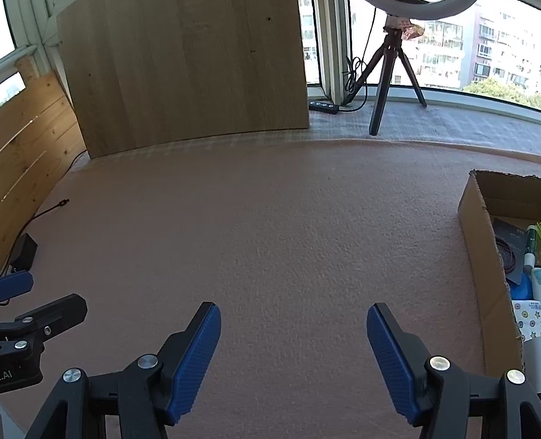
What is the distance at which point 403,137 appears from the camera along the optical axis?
0.422 m

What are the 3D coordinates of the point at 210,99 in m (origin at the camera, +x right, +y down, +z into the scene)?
(-0.113, -0.223, 0.475)

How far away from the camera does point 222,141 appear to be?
498 millimetres

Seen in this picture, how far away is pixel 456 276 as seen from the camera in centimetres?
23.4

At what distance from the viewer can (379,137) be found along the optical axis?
430 mm

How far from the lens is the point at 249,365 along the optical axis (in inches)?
8.61

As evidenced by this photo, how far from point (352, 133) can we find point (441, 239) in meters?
0.252

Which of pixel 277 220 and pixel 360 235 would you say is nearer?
pixel 360 235

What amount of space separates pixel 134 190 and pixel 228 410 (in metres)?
0.384

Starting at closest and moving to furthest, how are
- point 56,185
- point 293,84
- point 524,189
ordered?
point 524,189
point 293,84
point 56,185

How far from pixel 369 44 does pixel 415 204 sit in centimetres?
35.9

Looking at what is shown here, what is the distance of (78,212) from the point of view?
0.443 m

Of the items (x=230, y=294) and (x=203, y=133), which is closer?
(x=230, y=294)

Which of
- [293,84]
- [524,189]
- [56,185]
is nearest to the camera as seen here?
[524,189]

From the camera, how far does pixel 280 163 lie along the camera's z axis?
412 mm

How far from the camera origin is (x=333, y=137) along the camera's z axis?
17.53 inches

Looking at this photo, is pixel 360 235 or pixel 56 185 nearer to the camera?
pixel 360 235

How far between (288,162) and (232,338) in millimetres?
266

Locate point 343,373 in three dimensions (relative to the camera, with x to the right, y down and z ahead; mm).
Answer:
(59, 127, 199)

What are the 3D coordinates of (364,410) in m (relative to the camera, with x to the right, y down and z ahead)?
(0.072, 0.151, 0.173)

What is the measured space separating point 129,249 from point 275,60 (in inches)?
14.62

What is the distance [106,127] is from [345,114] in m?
0.528

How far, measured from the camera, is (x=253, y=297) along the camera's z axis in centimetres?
26.7
